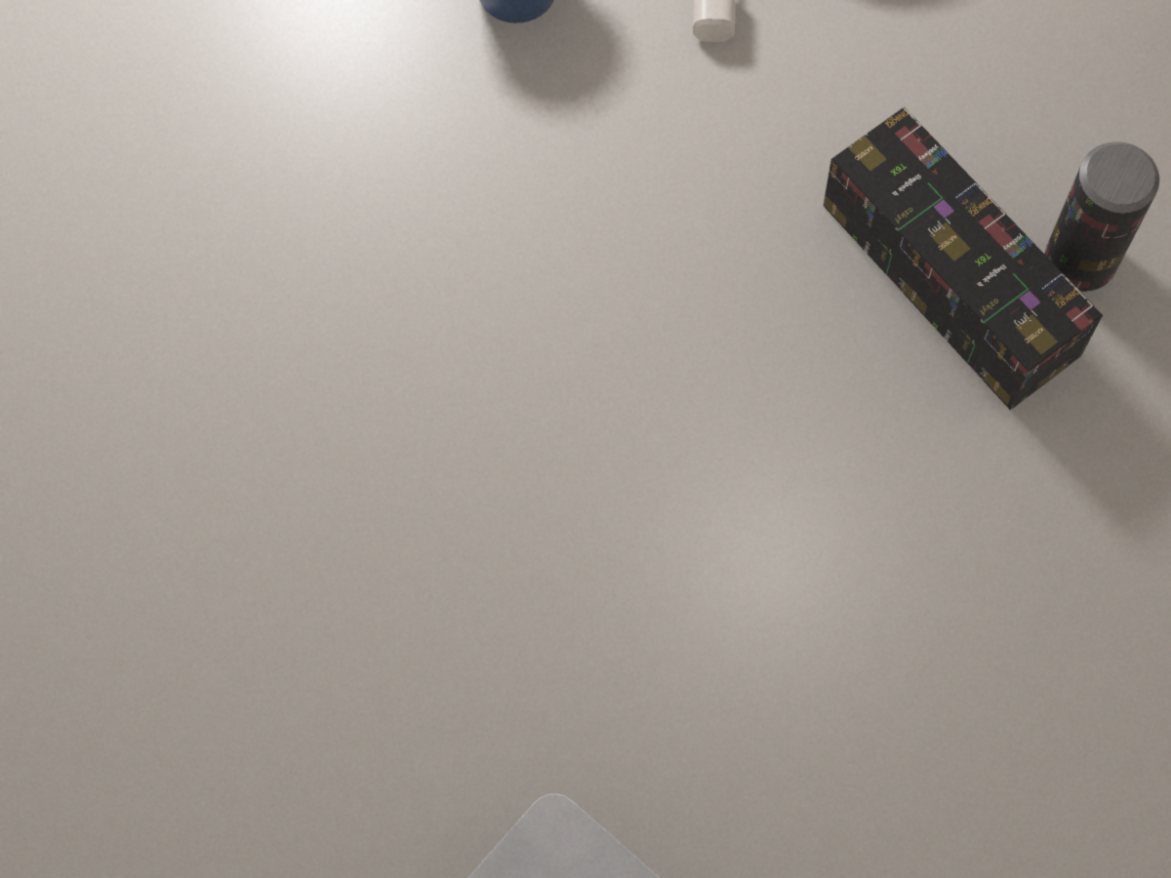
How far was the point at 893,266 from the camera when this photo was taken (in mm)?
1405

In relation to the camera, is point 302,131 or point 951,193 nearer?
point 951,193

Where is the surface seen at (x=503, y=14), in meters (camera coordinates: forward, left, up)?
(1.498, 0.063, 0.327)

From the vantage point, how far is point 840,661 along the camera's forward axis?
1.328 m

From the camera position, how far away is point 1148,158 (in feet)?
4.276

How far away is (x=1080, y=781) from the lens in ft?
4.247

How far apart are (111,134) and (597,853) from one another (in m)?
0.679

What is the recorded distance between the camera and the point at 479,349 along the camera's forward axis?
1418 mm

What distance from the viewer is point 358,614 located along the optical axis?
4.435 feet

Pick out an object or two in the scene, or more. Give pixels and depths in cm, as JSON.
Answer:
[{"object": "can", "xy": [1103, 214], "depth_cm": 130.3}]

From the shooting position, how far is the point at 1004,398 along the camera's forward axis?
1.381m

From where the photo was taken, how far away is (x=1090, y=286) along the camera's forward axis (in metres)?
1.404

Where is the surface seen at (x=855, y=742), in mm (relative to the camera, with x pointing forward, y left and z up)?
(1309, -181, -204)

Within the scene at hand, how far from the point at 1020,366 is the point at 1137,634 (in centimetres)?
20.0

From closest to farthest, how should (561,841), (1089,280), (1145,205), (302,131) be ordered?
(561,841) → (1145,205) → (1089,280) → (302,131)

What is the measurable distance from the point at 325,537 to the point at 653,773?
11.17 inches

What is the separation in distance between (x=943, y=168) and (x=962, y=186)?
0.020 metres

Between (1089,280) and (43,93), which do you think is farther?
(43,93)
